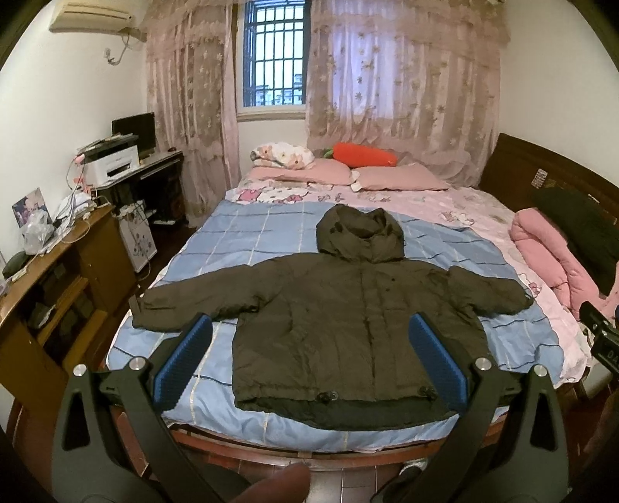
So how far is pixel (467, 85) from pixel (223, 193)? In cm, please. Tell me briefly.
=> The distance is about 225 cm.
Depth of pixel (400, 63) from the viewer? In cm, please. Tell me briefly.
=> Roughly 128 cm.
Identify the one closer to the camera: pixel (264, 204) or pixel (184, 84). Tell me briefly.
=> It looks like pixel (264, 204) is nearer.
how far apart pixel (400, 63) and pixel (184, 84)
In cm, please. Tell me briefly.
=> Around 167 cm, point to point.
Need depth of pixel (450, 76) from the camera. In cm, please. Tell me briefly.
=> I'd estimate 127 cm.
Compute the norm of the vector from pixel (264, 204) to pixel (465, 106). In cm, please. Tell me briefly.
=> approx 178 cm
